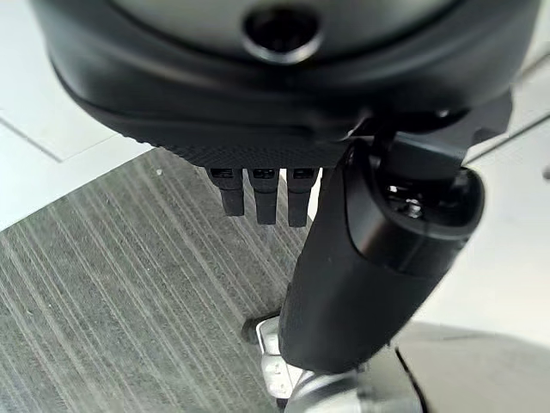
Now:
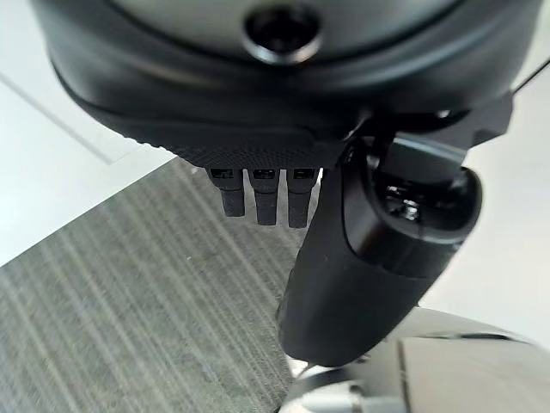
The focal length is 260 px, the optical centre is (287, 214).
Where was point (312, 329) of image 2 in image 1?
on the gripper
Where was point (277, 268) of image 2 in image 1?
[245, 282]
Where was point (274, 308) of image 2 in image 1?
[240, 324]
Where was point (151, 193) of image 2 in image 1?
[109, 195]
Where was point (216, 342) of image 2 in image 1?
[176, 362]
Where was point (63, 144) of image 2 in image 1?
[0, 142]
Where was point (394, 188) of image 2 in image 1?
on the gripper
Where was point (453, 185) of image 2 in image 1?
on the gripper
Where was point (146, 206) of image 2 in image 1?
[102, 210]
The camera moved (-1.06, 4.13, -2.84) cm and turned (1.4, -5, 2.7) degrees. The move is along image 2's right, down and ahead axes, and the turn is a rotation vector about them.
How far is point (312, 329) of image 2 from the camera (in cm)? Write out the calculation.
Same point in image 1: it moves with the camera, so can't triangulate
Depth by eye ≈ 9.2 cm
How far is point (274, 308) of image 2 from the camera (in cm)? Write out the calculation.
Same point in image 1: (240, 324)
Lens distortion: small
With the camera's turn undone = (240, 324) rotated by (-1.4, 5, -2.7) degrees = (268, 332)
Parallax in y = 332 - 308 = 24 px
Pixels from centre = 332 - 214 = 118 px
Depth = (focal length · move down - pixels from centre · move ahead) / parallax = (260 · 4.13 - 118 · (-2.84)) / 24 = (1073.8 - (-335.12)) / 24 = 1408.92 / 24 = 58.7 cm
